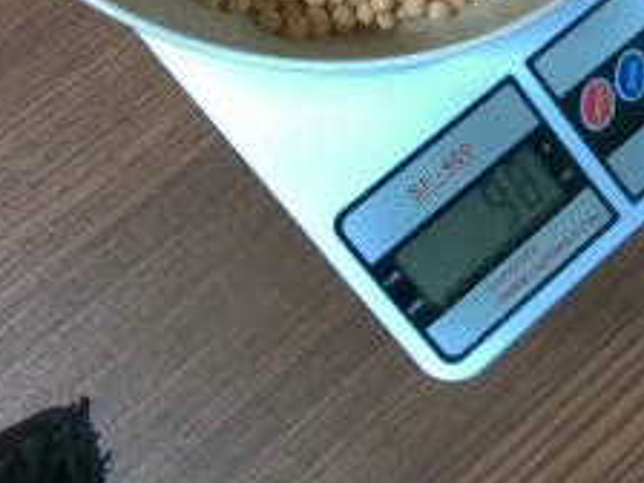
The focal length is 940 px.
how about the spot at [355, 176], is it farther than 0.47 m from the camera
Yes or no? no
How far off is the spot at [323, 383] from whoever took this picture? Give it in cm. 28.9 cm
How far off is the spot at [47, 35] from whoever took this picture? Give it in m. 0.291 m
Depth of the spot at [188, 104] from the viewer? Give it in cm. 29.0 cm
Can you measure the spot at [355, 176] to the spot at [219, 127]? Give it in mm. 39 mm
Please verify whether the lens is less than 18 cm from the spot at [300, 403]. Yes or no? no
